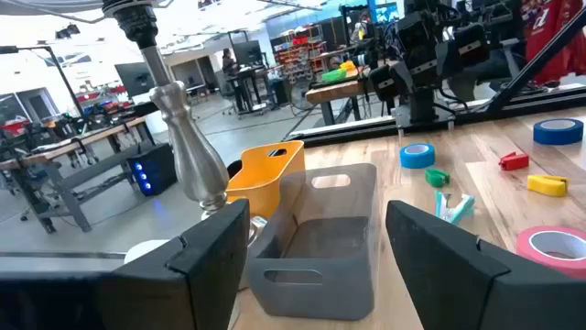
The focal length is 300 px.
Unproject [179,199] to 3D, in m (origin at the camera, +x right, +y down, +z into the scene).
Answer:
(-1.254, 0.336, 3.193)

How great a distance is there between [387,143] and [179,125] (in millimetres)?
504

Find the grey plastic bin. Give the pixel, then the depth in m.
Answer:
(320, 240), 0.411 m

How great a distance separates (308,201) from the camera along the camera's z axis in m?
0.457

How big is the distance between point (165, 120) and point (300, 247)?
9.29 inches

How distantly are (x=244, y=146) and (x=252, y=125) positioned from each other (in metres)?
0.885

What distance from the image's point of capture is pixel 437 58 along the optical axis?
480mm

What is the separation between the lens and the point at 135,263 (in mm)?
64

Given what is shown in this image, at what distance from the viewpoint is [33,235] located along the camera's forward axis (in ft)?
10.745

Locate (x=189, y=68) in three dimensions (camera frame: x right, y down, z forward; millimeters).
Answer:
(-1861, -1749, 5178)

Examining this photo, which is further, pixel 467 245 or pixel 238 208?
pixel 238 208

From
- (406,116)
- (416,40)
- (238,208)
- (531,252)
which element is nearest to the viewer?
(238,208)

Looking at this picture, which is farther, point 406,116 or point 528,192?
point 406,116

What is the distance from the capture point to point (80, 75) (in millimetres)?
3950

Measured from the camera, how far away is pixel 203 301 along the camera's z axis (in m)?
0.066

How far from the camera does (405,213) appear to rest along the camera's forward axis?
0.302ft

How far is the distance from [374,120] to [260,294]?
664mm

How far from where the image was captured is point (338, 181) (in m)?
0.434
